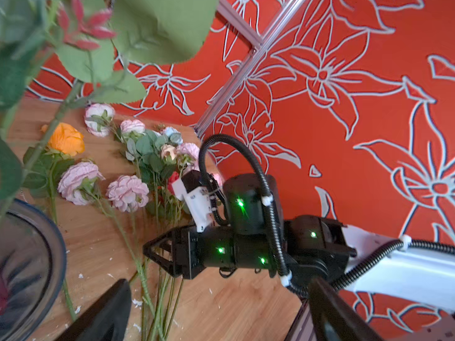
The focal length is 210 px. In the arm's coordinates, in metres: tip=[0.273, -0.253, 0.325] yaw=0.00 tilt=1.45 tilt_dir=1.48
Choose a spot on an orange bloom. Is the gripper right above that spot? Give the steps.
Orange bloom: at (65, 141)
Where the gripper would land: below the picture
Offset right in the picture ~ -0.175 m
Offset up in the picture ~ 0.318 m
Picture right, in the arm's axes = (cos(yaw), sin(yaw)) = (cos(0.00), sin(0.00)) = (1.000, 0.000)
Picture up, in the arm's axes = (-sin(yaw), cos(yaw)) = (0.000, 1.000)
Move = offset right * picture right + offset up * picture up = -0.175 * (1.000, 0.000) + 0.318 * (0.000, 1.000) = (-0.175, 0.318) m
Target = tip + move = (0.273, -0.253) + (-0.175, 0.318) = (0.098, 0.065) m
Length of the move = sqrt((-0.175)**2 + 0.318**2) = 0.363 m
Lined up (within 0.02 m)? 0.363 >= 0.02, so no
